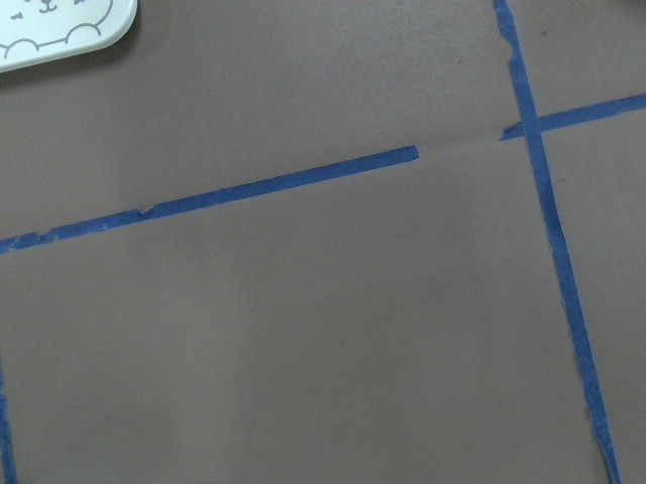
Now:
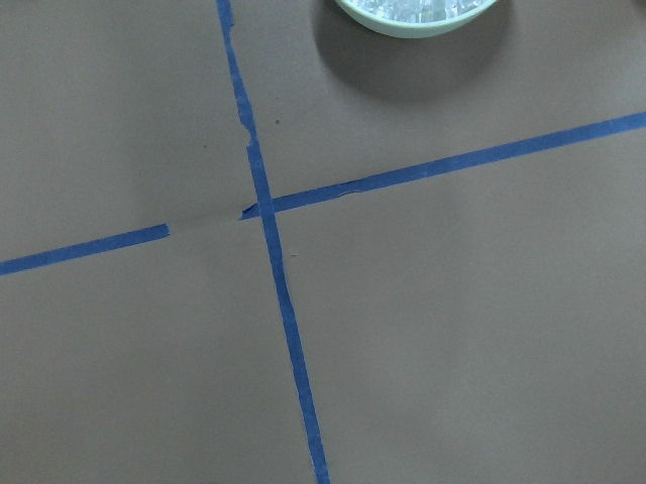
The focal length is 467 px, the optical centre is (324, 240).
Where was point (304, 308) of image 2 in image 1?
[577, 237]
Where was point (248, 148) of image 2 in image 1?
[510, 63]
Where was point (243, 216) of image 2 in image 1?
[504, 136]
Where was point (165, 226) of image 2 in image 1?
[414, 148]
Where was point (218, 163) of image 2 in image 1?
[475, 79]
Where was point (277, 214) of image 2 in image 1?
[543, 133]
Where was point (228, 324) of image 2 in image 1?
[487, 255]
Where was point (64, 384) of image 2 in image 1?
[297, 320]
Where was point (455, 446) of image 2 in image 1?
out of view
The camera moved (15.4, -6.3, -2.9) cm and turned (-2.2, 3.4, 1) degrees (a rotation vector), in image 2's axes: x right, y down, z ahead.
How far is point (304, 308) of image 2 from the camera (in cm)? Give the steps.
In image 1: (577, 237)
Lens distortion: small
Corrected for the turn = (577, 237) rotated by (2.2, -3.4, -1) degrees = (542, 215)
Disparity in x = 542 - 304 = 238 px
Pixels from centre = 542 - 324 = 218 px
Depth = (focal length * move right - pixels from centre * move ahead) / disparity = (467 * 15.4 - 218 * (-2.9)) / 238 = (7191.8 - (-632.2)) / 238 = 7824 / 238 = 32.9 cm
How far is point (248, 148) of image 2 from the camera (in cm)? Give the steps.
In image 1: (510, 63)
Lens distortion: small
Corrected for the turn = (510, 63) rotated by (2.2, -3.4, -1) degrees = (478, 43)
Disparity in x = 478 - 248 = 230 px
Pixels from centre = 478 - 324 = 154 px
Depth = (focal length * move right - pixels from centre * move ahead) / disparity = (467 * 15.4 - 154 * (-2.9)) / 230 = (7191.8 - (-446.6)) / 230 = 7638.4 / 230 = 33.2 cm
